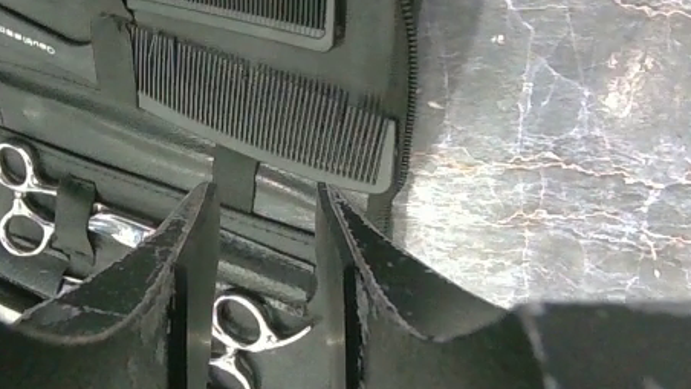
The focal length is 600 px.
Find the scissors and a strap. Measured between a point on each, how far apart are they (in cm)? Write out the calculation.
Scissors: at (233, 362), depth: about 24.2 cm
Strap: at (236, 170), depth: about 23.1 cm
Offset in the image plane: about 7.9 cm
Depth offset = 24.2 - 23.1 = 1.1 cm
Total distance = sqrt(offset in the image plane^2 + depth offset^2) = sqrt(7.9^2 + 1.1^2) = 8.0 cm
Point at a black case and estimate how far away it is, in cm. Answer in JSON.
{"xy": [175, 29], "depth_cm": 21.4}
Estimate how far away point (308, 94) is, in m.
0.198
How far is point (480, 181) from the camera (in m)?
0.196
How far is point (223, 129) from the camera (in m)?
0.217
